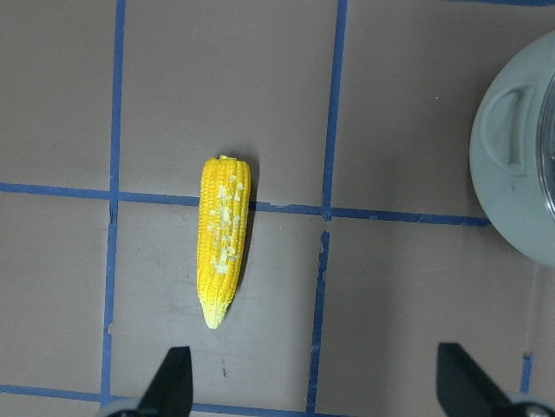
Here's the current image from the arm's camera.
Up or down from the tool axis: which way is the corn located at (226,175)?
Up
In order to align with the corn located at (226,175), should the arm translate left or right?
Left
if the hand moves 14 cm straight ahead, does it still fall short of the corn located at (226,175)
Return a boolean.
True
